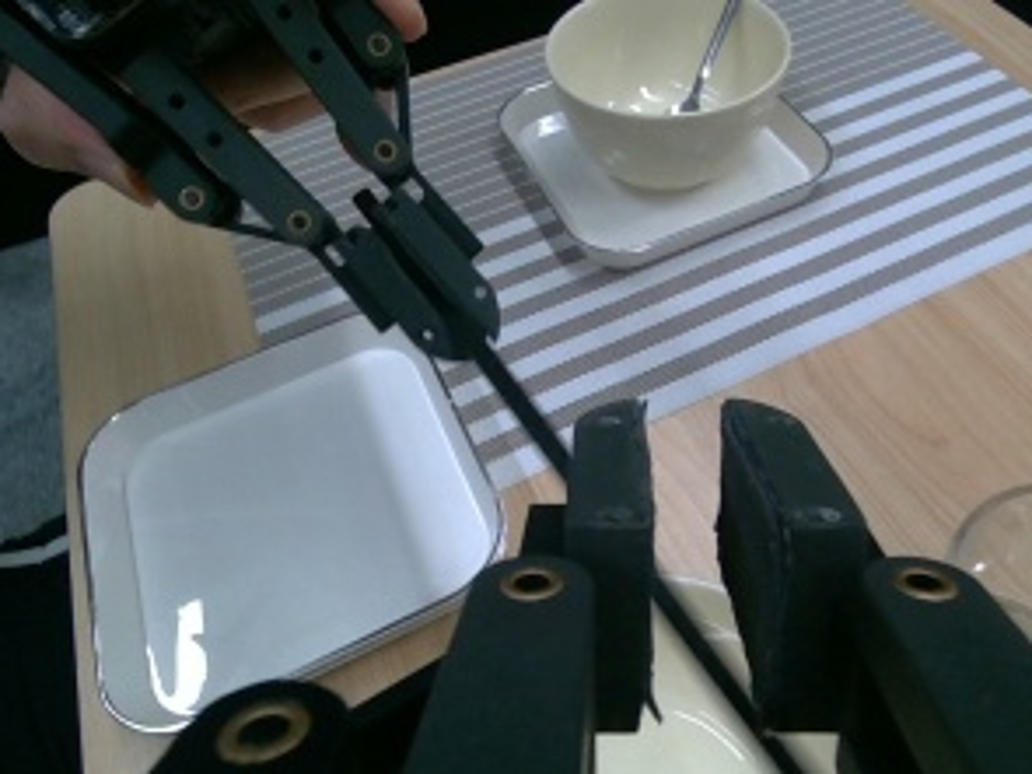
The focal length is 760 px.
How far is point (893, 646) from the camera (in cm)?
6.2
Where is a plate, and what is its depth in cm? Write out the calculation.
Position in the image: (295, 516)
Edge pixels: (93, 592), (466, 440)
Size in pixels = sqrt((466 - 93)^2 + (592 - 440)^2) = 403 px
Physical size: about 15.3 cm
Distance = focal length * physical size / size in pixels = 760 * 15.3 / 403 = 28.9 cm
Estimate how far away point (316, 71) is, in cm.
16.3
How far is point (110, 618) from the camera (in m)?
0.285
